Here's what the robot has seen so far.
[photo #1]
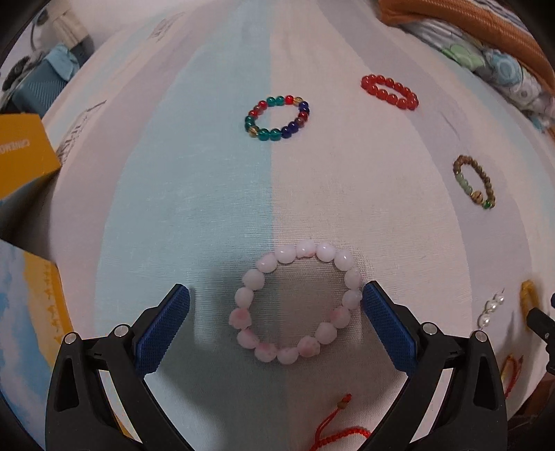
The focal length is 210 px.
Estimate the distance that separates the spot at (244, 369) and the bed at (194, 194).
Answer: 0.127 m
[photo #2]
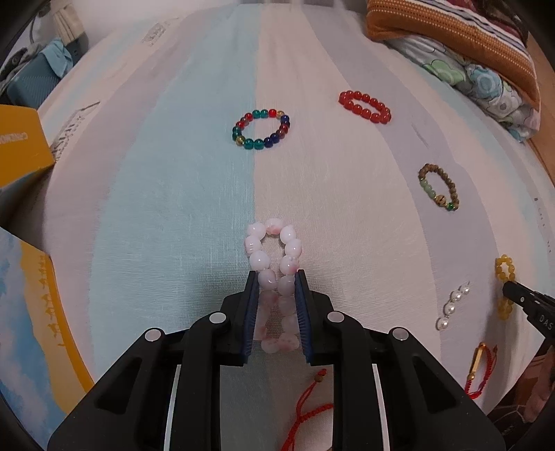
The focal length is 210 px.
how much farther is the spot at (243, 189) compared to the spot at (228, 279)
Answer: 0.031 m
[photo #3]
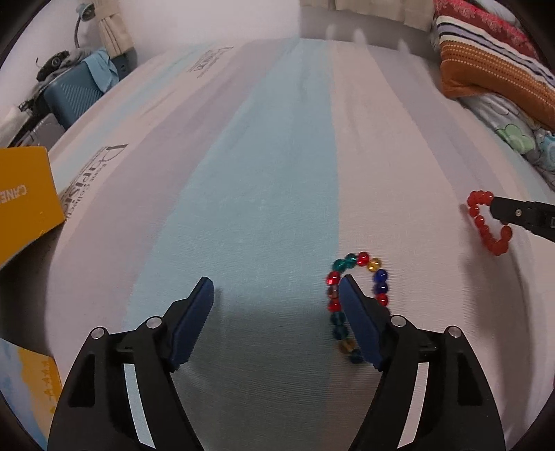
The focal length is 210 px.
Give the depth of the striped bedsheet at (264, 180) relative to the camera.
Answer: 0.195 m
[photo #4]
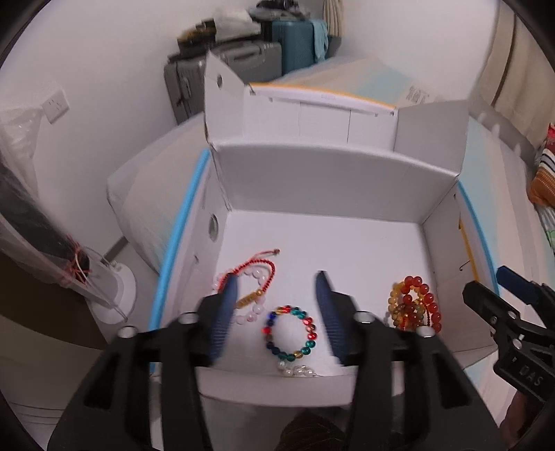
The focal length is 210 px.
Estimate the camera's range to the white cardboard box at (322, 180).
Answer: 0.259 m
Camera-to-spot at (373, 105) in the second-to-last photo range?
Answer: 0.294 m
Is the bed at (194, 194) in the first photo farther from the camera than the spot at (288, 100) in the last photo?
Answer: no
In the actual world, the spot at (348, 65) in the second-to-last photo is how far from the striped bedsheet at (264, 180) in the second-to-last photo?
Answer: 0.490 m
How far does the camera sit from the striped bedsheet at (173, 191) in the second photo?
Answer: 0.173 m
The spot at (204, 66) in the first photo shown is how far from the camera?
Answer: 0.249 m
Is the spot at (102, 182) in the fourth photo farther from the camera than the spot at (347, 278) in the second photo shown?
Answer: yes
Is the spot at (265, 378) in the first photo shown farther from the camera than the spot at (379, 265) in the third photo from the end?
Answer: no
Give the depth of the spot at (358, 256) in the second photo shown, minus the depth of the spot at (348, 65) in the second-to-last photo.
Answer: -0.264 m
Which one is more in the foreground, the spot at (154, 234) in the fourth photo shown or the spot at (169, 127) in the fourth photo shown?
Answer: the spot at (154, 234) in the fourth photo shown
